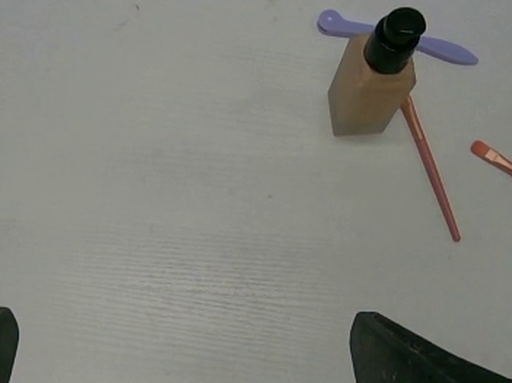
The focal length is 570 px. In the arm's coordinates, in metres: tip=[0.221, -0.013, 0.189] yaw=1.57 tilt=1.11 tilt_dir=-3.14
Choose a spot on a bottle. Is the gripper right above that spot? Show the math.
Bottle: pixel (374, 80)
Spot straight below the gripper: (196, 359)
Gap right in the picture ≈ 0.091 m
Gap up in the picture ≈ 0.137 m
Picture right, in the arm's axes = (cos(yaw), sin(yaw)) = (cos(1.57), sin(1.57)) = (0.001, 1.000)
Picture up, in the arm's axes = (-sin(yaw), cos(yaw)) = (-1.000, 0.001)
Move = gap right * picture right + gap up * picture up = 0.091 * (0.001, 1.000) + 0.137 * (-1.000, 0.001) = (-0.137, 0.091) m
Goal = tip + move = (0.221, -0.013) + (-0.137, 0.091) = (0.084, 0.078) m
Length of the move = sqrt((-0.137)^2 + 0.091^2) = 0.164 m
Lined up (within 0.02 m)? 0.164 >= 0.02, so no
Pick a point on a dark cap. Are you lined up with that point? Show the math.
Dark cap: pixel (393, 42)
Spot straight below the gripper: (196, 359)
Gap right in the picture ≈ 0.094 m
Gap up in the picture ≈ 0.142 m
Picture right, in the arm's axes = (cos(yaw), sin(yaw)) = (cos(1.57), sin(1.57)) = (0.001, 1.000)
Picture up, in the arm's axes = (-sin(yaw), cos(yaw)) = (-1.000, 0.001)
Move = gap right * picture right + gap up * picture up = 0.094 * (0.001, 1.000) + 0.142 * (-1.000, 0.001) = (-0.142, 0.094) m
Goal = tip + move = (0.221, -0.013) + (-0.142, 0.094) = (0.079, 0.081) m
Length of the move = sqrt((-0.142)^2 + 0.094^2) = 0.170 m
Lined up (within 0.02 m)? 0.170 >= 0.02, so no
